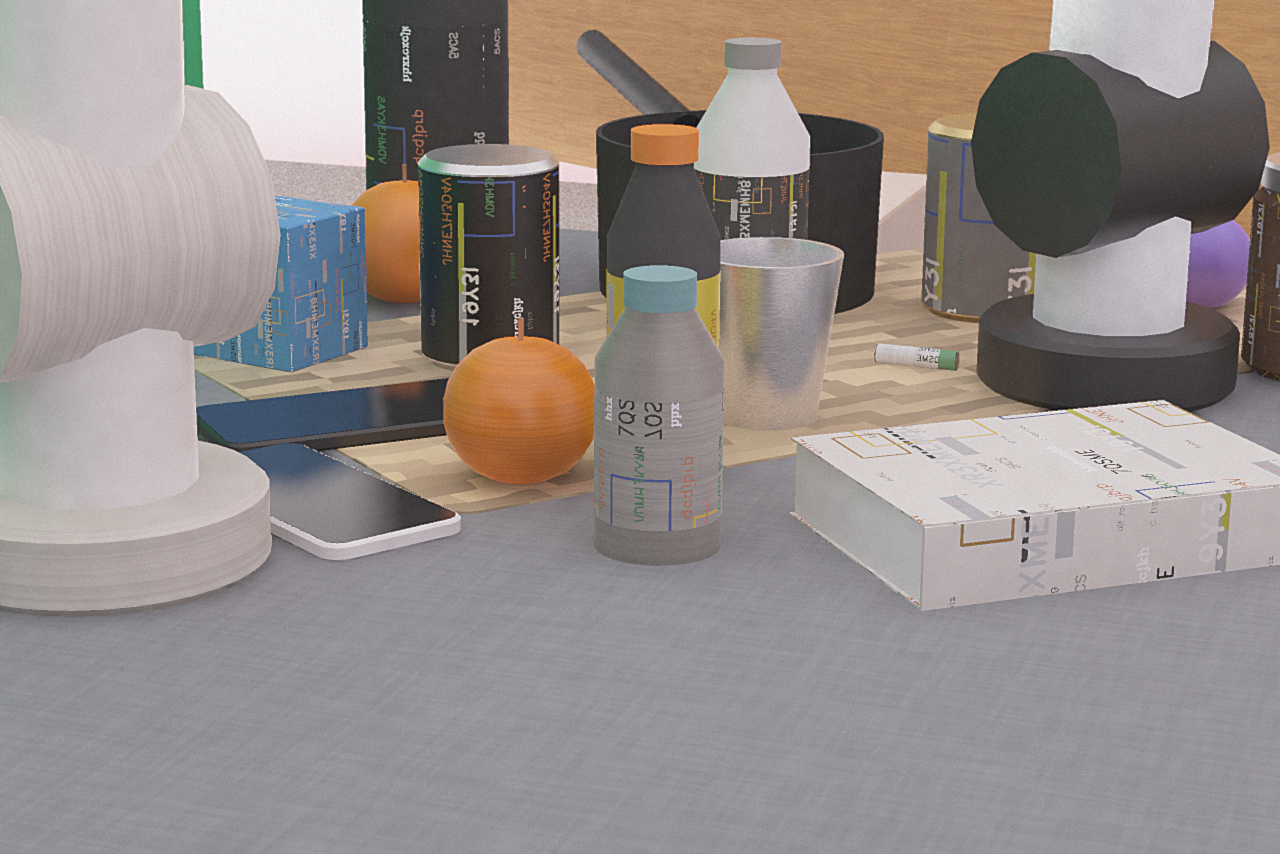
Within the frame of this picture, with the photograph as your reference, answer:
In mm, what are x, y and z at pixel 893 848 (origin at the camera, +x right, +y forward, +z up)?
(78, 772, -130)

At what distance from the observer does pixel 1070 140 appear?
121.7cm

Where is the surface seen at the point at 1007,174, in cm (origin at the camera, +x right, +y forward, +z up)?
(18.5, 125.5, 12.7)

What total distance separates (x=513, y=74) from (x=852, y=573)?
5729 mm

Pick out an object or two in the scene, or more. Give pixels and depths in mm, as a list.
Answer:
- phone [344,507]: 1067 mm
- can [487,247]: 1284 mm

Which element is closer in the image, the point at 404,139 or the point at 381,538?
the point at 381,538

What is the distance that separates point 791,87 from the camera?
590.2 cm

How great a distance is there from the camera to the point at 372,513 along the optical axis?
1.059 m

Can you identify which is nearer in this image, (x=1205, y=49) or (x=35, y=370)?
(x=35, y=370)

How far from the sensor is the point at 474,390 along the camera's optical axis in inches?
43.12

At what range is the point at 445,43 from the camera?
4.828ft

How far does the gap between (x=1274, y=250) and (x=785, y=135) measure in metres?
0.260

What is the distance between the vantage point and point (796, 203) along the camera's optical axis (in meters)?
1.329

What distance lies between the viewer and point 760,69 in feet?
4.314

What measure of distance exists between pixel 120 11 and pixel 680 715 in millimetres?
333

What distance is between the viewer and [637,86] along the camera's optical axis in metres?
1.598

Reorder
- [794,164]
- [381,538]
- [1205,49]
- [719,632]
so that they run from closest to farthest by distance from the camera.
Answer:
[719,632] < [381,538] < [1205,49] < [794,164]

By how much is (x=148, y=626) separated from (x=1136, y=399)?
52.4 centimetres
